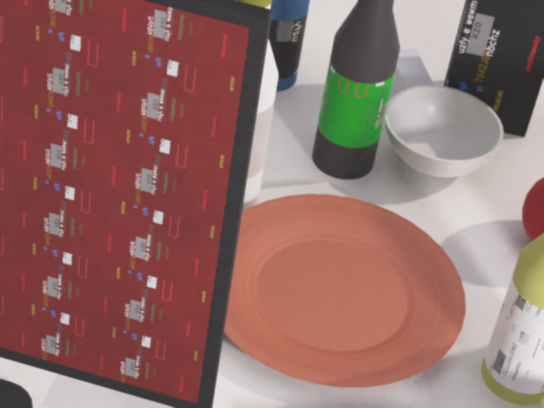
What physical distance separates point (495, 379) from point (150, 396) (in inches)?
13.69

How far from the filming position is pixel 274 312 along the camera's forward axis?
46.70 inches

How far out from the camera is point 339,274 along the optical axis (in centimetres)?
123.0

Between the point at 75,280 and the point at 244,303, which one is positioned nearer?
the point at 75,280

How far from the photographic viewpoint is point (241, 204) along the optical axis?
793 mm

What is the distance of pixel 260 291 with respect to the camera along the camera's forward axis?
47.31 inches

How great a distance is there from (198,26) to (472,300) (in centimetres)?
58.3

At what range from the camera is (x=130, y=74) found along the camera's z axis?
0.749m

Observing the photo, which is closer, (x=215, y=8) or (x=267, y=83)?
(x=215, y=8)

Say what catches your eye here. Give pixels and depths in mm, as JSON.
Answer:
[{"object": "bowl", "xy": [442, 130], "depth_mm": 1389}]

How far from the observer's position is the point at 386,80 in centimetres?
125.9

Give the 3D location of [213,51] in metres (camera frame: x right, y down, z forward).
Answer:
(-0.030, -0.079, 0.725)

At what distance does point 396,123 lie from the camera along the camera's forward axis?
1.368m

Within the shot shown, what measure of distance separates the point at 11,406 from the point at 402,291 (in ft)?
1.166

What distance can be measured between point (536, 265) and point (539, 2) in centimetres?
33.8

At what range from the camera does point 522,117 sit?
4.575 feet

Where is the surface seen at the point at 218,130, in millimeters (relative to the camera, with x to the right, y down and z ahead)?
(-29, -40, 758)

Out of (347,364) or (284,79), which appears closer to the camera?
(347,364)
